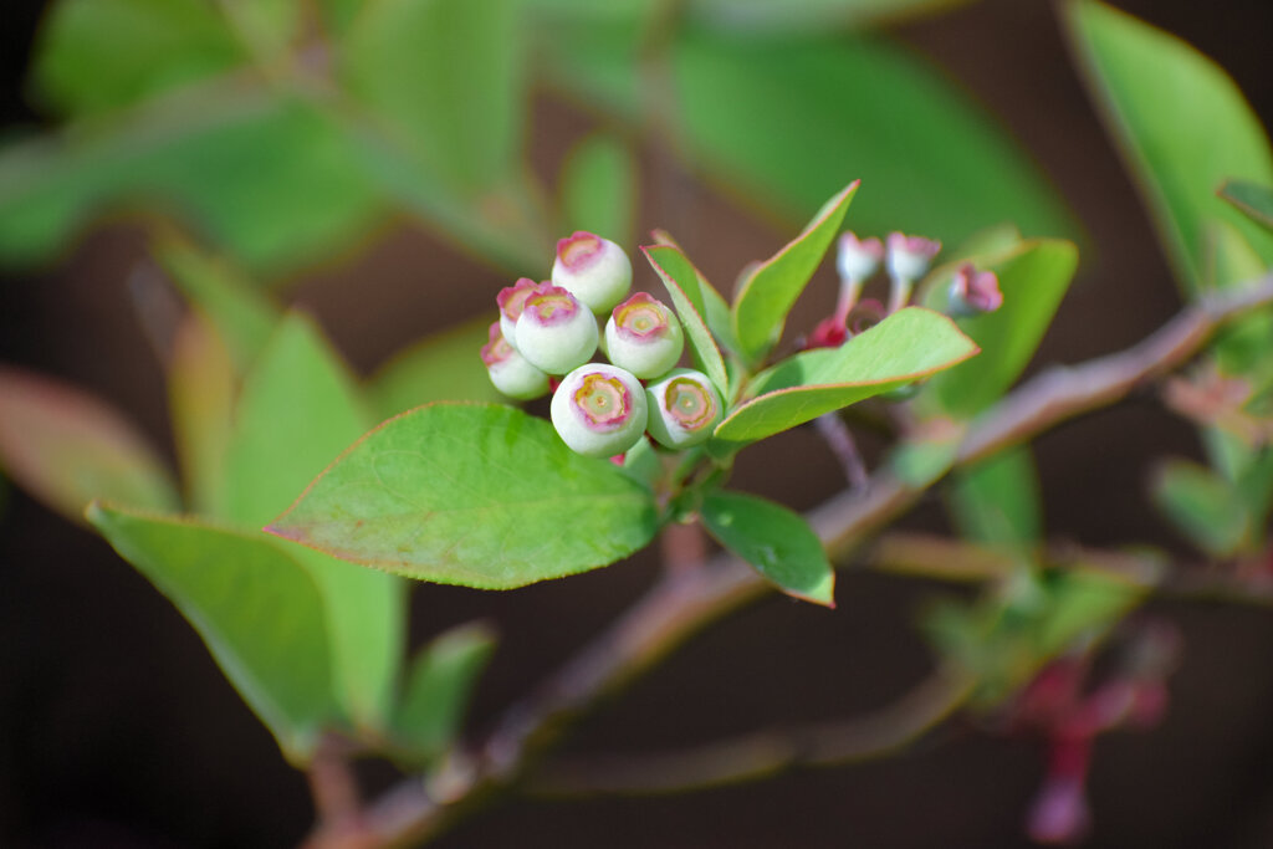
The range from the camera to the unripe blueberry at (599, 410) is 13.3 centimetres.
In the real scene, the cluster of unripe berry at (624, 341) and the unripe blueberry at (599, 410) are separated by 0.7 centimetres, point to point.
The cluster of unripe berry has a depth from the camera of 13.6 centimetres.
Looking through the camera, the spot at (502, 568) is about 13.7 centimetres away.
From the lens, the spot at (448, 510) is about 13.8 centimetres away.
